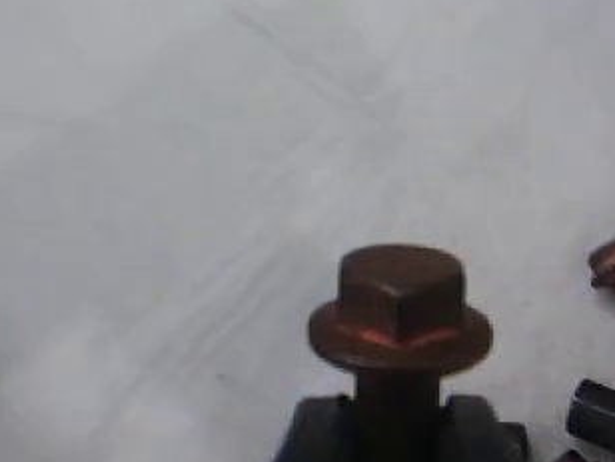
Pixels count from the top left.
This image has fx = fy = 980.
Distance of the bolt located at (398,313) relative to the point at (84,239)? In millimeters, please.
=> 314 mm
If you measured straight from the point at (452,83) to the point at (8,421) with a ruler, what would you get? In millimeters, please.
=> 210 mm
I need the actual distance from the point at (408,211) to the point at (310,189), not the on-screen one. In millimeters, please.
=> 40 mm
